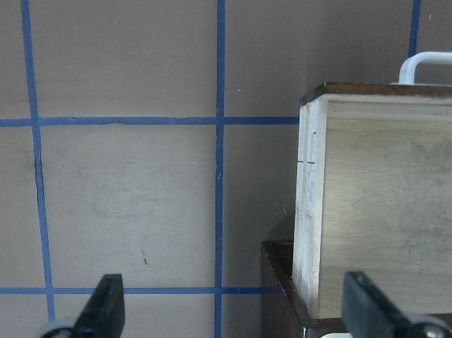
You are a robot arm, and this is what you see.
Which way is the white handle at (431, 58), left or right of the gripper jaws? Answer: right
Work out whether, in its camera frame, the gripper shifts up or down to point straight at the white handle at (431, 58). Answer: up
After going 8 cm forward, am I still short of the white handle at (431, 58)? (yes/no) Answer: yes
